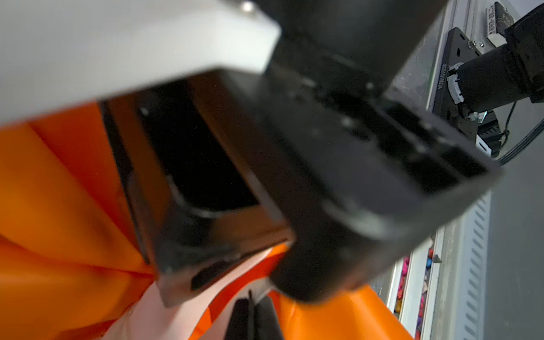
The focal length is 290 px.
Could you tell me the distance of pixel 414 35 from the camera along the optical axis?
0.052 metres

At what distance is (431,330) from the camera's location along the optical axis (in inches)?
11.60

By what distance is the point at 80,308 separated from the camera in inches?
4.22

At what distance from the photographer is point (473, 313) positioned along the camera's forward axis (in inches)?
12.91

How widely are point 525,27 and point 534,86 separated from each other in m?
0.055

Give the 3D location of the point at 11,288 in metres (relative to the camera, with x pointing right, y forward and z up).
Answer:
(-0.082, 0.088, -0.035)

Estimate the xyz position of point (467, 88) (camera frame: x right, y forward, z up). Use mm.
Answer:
(232, 368, 93)

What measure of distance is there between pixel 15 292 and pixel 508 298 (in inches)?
17.76

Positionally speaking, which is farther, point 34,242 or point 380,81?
point 34,242

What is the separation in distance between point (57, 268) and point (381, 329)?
129 millimetres

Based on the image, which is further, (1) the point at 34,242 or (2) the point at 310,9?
(1) the point at 34,242

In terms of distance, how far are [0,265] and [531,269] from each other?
1.707ft

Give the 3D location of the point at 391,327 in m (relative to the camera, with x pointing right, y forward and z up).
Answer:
(0.051, 0.137, -0.063)

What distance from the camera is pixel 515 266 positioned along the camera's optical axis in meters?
0.385

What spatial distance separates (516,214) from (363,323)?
39.2 cm

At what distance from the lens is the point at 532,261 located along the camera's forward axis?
0.407 m

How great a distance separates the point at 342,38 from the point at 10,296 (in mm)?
119

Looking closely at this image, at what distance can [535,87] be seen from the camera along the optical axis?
31.4 cm

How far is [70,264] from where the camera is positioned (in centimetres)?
9.9

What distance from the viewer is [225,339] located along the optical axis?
76mm
